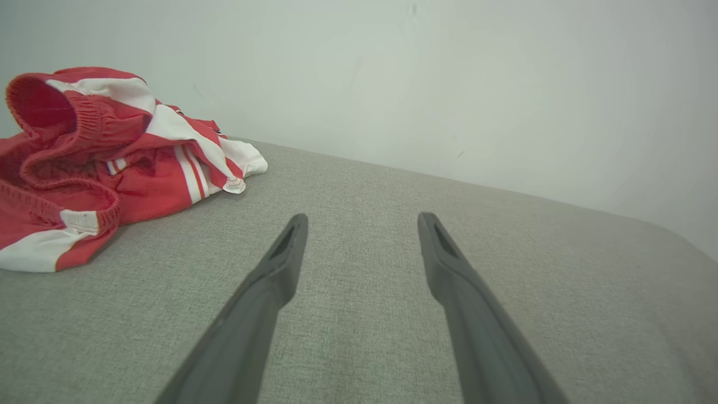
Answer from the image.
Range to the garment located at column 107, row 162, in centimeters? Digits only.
25.4
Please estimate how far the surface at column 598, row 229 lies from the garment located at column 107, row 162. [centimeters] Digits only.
65.8
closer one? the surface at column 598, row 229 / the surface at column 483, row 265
surface at column 483, row 265
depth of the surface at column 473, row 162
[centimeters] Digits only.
65.0
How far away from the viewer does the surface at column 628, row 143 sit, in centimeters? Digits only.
60.5
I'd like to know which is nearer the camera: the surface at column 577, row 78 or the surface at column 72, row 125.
surface at column 72, row 125
